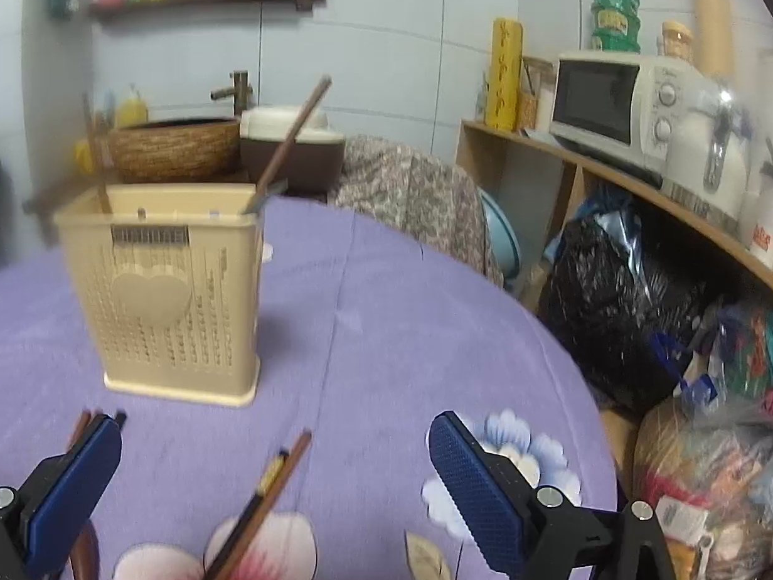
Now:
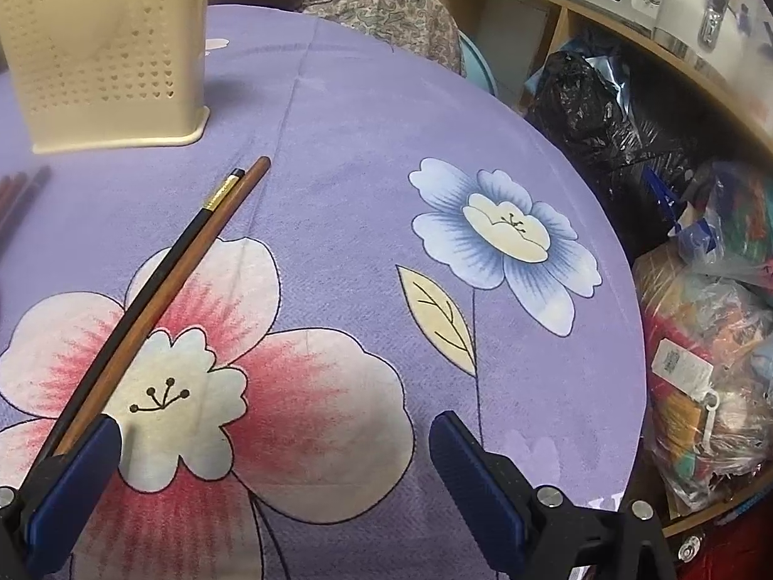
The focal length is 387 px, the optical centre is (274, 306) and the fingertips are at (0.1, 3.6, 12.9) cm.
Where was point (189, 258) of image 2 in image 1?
[251, 531]
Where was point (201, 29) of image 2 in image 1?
[255, 306]
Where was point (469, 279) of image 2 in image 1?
[460, 536]
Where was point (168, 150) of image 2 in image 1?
[227, 411]
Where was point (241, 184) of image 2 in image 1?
[286, 466]
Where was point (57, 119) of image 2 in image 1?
[129, 364]
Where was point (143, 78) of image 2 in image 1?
[206, 349]
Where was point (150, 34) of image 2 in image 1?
[214, 317]
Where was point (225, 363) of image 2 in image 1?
out of view
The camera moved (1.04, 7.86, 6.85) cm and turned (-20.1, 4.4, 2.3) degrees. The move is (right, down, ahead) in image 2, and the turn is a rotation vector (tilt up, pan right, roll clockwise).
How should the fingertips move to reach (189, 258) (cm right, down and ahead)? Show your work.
In image 1: (251, 531)
Lens distortion: too large to triangulate
Estimated depth ≈ 16.8 cm
Right of the camera = (x - centre x) * depth / focal length = (189 - 274) * 16.8 / 387 = -3.7 cm
Down from the camera = (y - centre y) * depth / focal length = (258 - 306) * 16.8 / 387 = -2.1 cm
Offset = (right, down, depth) - fingertips = (-3.7, -2.1, 16.8) - (0.1, 3.6, 12.9) = (-3.8, -5.7, 3.9) cm
Between the fingers? no
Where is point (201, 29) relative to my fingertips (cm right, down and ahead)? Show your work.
In image 1: (255, 306)
Lens distortion: too large to triangulate
Estimated depth ≈ 19.4 cm
Right of the camera ≈ -4.6 cm
Down from the camera ≈ -17.3 cm
Offset = (right, down, depth) - fingertips = (-4.6, -17.3, 19.4) - (0.1, 3.6, 12.9) = (-4.7, -20.9, 6.5) cm
Between the fingers? no
